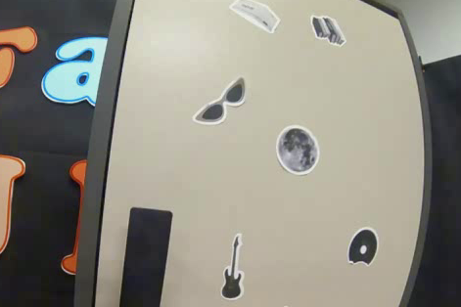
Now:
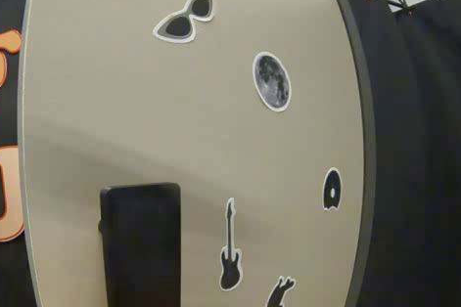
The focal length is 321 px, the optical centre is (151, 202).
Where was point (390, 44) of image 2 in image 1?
hidden
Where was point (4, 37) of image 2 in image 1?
[16, 33]
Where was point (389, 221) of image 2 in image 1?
hidden
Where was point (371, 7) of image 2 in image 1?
hidden
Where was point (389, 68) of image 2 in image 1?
hidden
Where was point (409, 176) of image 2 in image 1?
hidden
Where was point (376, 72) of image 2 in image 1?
hidden
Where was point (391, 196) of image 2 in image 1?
hidden
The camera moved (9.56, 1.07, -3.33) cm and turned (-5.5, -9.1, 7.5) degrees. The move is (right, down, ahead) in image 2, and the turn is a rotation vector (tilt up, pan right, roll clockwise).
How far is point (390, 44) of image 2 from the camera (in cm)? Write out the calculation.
Same point in image 1: hidden, so can't triangulate
Depth: about 71.4 cm
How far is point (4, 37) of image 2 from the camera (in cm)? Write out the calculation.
Same point in image 1: (16, 33)
Lens distortion: too large to triangulate
Depth: about 68.6 cm
